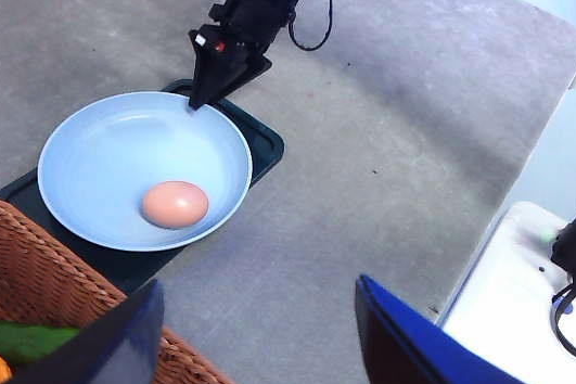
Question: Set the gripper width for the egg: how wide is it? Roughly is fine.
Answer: 4 cm

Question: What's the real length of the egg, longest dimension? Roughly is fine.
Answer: 6 cm

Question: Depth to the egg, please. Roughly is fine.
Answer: 46 cm

